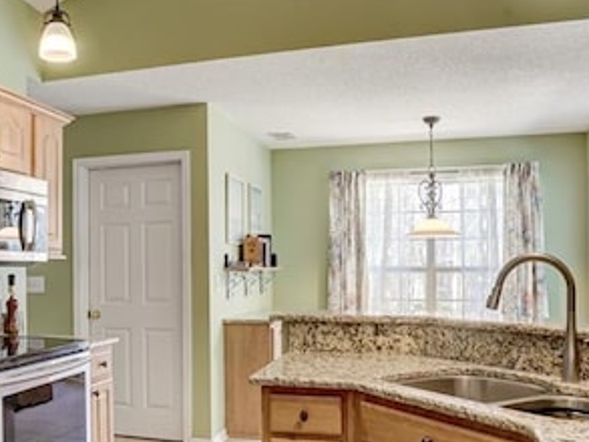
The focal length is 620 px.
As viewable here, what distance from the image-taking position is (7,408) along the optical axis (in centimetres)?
239

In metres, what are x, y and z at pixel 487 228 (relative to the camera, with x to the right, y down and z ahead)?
(1.85, 0.09, 6.34)

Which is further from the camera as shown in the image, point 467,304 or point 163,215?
point 467,304

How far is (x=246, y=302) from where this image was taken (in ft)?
17.8

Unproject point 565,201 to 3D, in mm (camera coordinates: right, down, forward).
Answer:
(2496, -153, 6162)

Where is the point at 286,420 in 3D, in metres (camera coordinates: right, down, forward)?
(-0.03, 0.71, 2.17)

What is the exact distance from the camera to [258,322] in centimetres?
465

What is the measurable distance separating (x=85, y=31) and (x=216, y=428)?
290 centimetres

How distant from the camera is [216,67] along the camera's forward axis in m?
3.89

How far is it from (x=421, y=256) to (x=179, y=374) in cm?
297

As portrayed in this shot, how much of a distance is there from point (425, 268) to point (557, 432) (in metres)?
4.96

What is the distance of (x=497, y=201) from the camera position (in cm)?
631

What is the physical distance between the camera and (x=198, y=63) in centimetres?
382

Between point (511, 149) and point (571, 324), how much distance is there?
14.6 ft

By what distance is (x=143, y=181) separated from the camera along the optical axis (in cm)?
471

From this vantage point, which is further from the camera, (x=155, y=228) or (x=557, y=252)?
(x=557, y=252)

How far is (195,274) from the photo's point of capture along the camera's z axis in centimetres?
451

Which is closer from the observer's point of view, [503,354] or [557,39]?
[503,354]

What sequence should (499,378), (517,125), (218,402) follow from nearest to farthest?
(499,378), (218,402), (517,125)

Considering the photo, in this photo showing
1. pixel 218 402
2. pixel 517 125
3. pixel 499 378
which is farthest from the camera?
pixel 517 125

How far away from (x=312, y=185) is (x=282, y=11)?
303 centimetres

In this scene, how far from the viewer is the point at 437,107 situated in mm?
5064

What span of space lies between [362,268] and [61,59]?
13.5 ft
